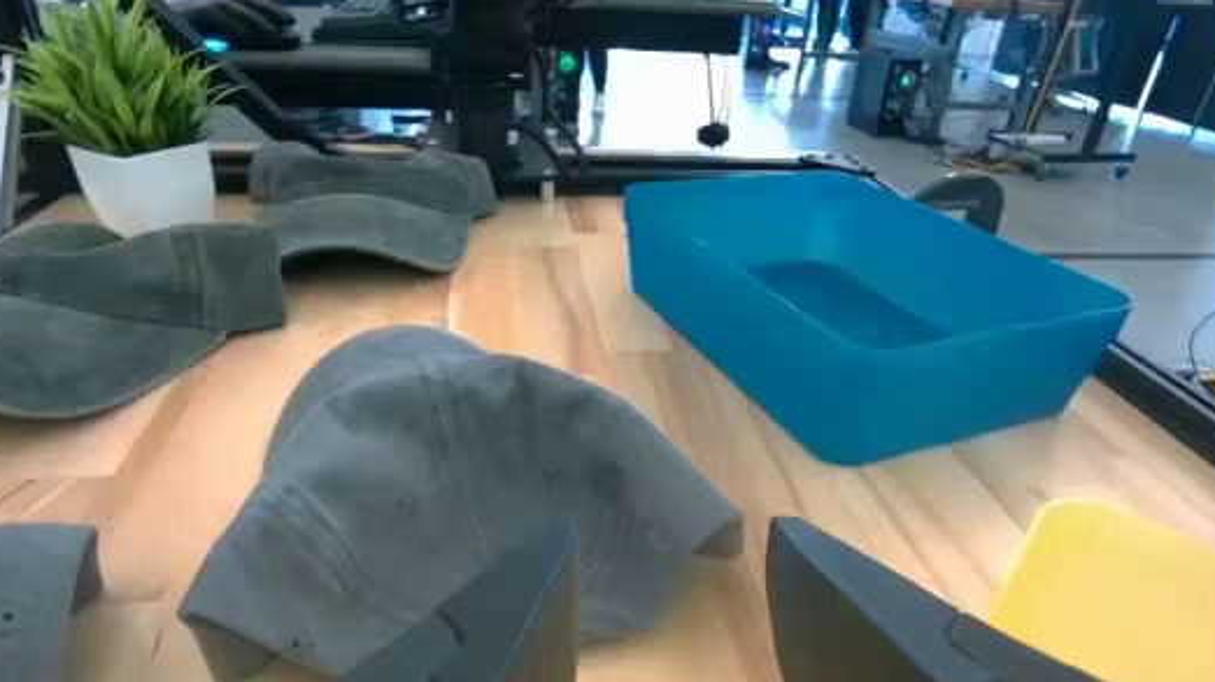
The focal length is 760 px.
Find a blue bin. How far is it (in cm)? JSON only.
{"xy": [815, 264], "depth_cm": 58.1}
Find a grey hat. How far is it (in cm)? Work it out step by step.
Position in the image: (448, 445)
Edges: (232, 520), (682, 456)
Apparent size = sqrt((682 - 232)**2 + (520 - 456)**2) = 455 px
Real size ~ 15.1 cm
Distance = focal length * real size / apparent size = 760 * 15.1 / 455 = 25.2 cm
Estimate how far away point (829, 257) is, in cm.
57.9
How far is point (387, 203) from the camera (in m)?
0.537
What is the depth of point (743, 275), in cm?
38.4
